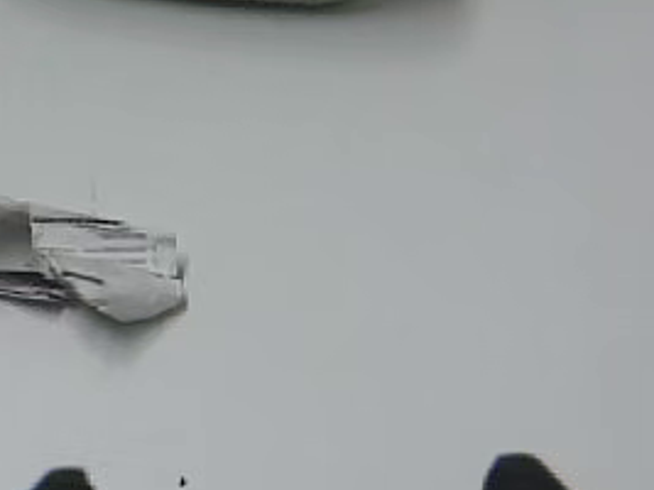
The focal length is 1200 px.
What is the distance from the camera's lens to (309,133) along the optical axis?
0.467 meters

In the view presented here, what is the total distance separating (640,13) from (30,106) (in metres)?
0.265

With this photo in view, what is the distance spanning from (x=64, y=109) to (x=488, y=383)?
7.57 inches

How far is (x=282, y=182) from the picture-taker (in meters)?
0.449

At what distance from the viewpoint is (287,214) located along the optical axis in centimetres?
43.9

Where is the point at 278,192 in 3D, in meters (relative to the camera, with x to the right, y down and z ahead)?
(-0.018, -0.019, 0.446)

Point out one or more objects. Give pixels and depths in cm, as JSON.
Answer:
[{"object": "waste paper", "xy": [60, 258], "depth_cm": 40.1}]

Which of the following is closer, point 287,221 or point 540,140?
point 287,221

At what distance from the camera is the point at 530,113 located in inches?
19.17

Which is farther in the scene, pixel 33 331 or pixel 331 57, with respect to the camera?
pixel 331 57

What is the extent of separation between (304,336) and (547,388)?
83 millimetres

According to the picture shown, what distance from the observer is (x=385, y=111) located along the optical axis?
479 mm

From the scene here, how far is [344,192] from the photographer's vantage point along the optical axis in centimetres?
44.9

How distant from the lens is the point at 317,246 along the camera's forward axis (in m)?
0.431

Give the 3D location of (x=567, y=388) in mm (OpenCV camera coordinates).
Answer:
(81, 48, 403)

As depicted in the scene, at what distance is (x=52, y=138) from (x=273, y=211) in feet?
0.289

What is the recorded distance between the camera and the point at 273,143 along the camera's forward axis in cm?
46.1

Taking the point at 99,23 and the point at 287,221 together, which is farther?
the point at 99,23
